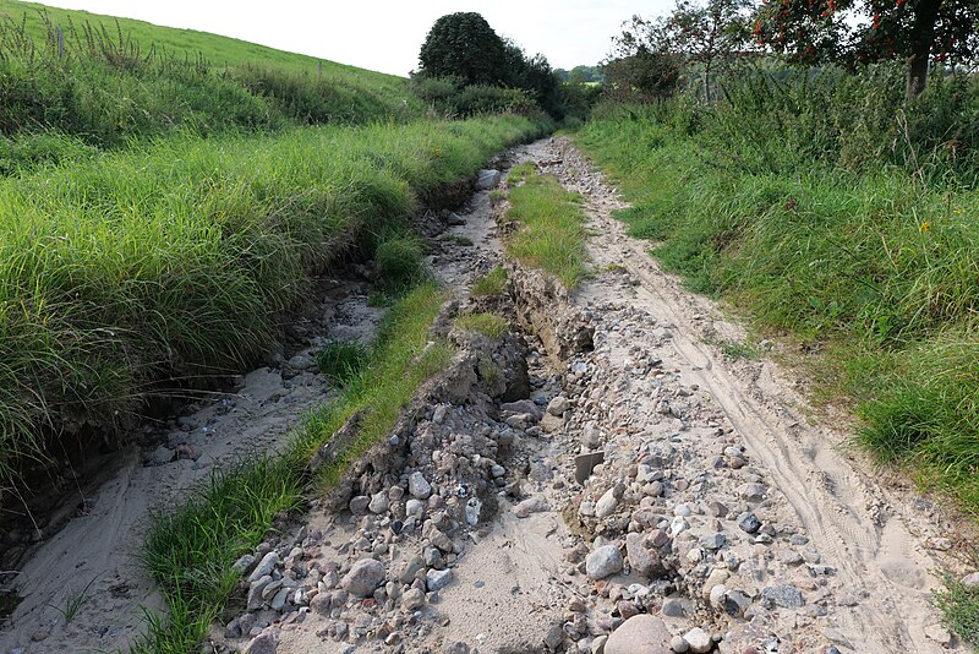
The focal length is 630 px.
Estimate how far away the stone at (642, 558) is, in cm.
292.4
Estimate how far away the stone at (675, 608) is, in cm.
268.9
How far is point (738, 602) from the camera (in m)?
2.531
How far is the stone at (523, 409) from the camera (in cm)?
449.6
